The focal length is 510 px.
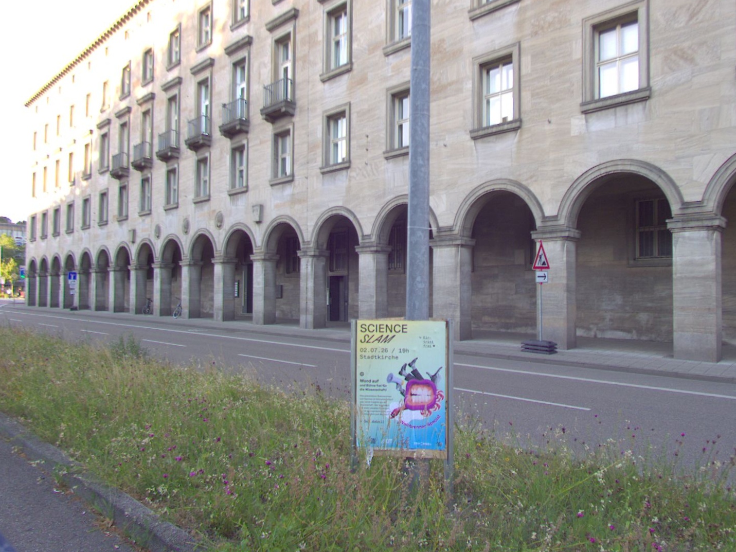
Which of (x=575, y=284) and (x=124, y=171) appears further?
(x=124, y=171)

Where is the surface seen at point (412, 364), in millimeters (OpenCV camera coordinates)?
(1050, 2048, 12115)

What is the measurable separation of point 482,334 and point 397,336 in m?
3.17

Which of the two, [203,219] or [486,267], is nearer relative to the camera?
[486,267]

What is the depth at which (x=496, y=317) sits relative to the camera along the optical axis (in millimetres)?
19546

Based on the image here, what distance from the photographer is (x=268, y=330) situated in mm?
22552

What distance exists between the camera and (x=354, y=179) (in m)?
20.2

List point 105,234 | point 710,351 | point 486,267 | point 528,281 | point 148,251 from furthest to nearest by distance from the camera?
1. point 105,234
2. point 148,251
3. point 486,267
4. point 528,281
5. point 710,351

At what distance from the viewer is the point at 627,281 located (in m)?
16.2

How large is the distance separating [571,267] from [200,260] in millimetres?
22028

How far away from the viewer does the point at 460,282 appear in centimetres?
1667

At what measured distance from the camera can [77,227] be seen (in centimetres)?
4269

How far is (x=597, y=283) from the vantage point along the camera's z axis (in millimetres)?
16879

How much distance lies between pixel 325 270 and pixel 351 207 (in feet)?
10.9

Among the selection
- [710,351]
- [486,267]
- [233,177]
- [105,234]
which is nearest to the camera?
[710,351]

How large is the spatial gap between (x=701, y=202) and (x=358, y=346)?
411 inches

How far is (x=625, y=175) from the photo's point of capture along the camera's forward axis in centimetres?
1364

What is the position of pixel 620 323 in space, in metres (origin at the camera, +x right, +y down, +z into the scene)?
(8.19, 1.50, 16.32)

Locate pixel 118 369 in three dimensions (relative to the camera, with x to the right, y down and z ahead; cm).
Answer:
(-417, 152, 878)

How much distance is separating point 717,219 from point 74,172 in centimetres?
4584

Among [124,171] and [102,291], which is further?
[102,291]

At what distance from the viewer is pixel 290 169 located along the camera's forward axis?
75.7 feet

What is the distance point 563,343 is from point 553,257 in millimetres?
2366
